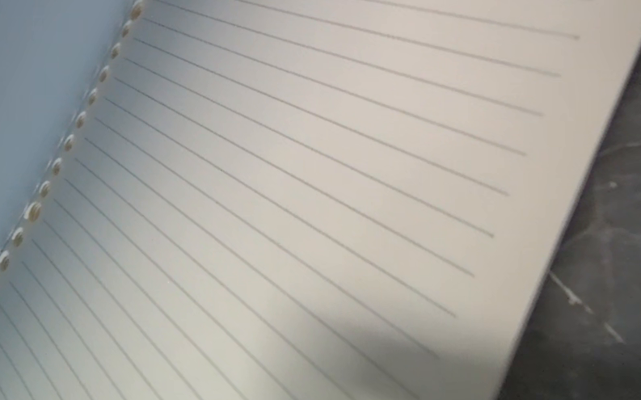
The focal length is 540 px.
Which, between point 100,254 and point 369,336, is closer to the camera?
point 369,336

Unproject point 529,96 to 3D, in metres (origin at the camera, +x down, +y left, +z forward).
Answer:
(-0.021, -0.044, 0.112)

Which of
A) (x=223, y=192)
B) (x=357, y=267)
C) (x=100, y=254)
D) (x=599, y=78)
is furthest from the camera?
(x=100, y=254)

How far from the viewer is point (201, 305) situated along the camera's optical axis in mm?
146

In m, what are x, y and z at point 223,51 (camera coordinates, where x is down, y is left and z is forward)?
(-0.043, 0.030, 0.164)

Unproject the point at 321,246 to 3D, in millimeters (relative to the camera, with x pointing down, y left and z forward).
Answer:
(10, 0, 131)

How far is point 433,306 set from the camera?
0.375 feet

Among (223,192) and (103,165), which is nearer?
(223,192)

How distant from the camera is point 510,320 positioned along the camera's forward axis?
0.105 meters

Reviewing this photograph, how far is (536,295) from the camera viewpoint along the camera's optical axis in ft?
0.342

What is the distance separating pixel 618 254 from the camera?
0.098m

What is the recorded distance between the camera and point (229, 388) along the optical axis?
0.448 feet

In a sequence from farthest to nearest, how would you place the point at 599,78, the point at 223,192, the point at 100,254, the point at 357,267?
the point at 100,254
the point at 223,192
the point at 357,267
the point at 599,78

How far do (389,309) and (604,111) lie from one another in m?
0.057

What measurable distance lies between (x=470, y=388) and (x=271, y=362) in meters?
0.047

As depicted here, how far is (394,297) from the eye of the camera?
119 millimetres

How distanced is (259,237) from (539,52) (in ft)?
0.255

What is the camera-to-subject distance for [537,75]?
0.111 meters

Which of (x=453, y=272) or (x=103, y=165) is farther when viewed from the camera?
(x=103, y=165)

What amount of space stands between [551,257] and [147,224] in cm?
11.3

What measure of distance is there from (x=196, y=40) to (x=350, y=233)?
8.6cm

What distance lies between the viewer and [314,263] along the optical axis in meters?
0.131
